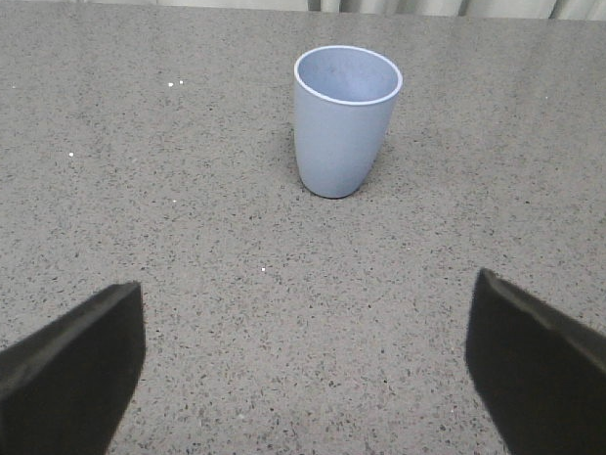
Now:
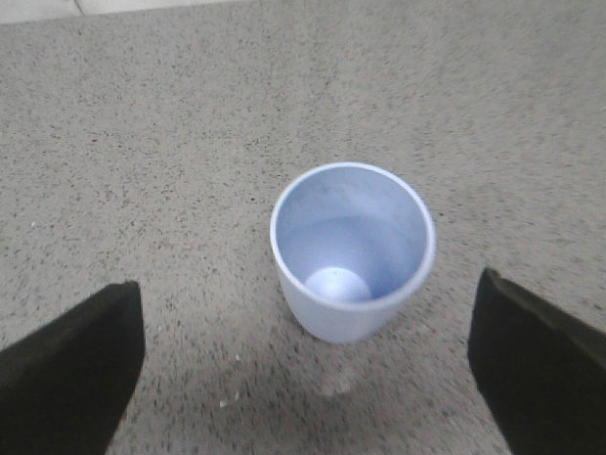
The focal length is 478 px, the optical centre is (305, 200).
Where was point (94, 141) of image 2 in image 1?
[160, 72]
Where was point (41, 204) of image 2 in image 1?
[117, 102]
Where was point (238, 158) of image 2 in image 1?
[265, 93]
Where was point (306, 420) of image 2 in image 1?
[301, 237]
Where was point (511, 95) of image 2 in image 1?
[476, 82]
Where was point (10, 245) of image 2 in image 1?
[91, 119]
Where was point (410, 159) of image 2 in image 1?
[395, 108]
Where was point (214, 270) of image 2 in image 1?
[241, 151]
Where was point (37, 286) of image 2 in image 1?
[109, 143]
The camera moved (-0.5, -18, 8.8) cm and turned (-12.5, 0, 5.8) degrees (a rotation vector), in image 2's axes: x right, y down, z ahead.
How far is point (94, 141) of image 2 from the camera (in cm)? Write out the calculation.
Match in image 1: (160, 72)
Lens distortion: small
Without the rotation = (160, 72) rotated by (12.5, 0, -5.8) degrees = (129, -31)
Disparity in y = -31 - 141 = -172 px
Pixels from centre = -31 - 200 = -231 px
Depth = (focal length · move down - pixels from centre · move ahead) / disparity = (478 · (-18) - (-231) · 8.8) / (-172) = (-8604 - (-2032.8)) / (-172) = -6571.2 / (-172) = 38.2 cm
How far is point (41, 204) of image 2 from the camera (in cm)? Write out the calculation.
Match in image 1: (117, 102)
Lens distortion: small
Without the rotation = (117, 102) rotated by (12.5, 0, -5.8) degrees = (89, 8)
Disparity in y = 8 - 204 = -196 px
Pixels from centre = 8 - 200 = -192 px
Depth = (focal length · move down - pixels from centre · move ahead) / disparity = (478 · (-18) - (-192) · 8.8) / (-196) = (-8604 - (-1689.6)) / (-196) = -6914.4 / (-196) = 35.3 cm
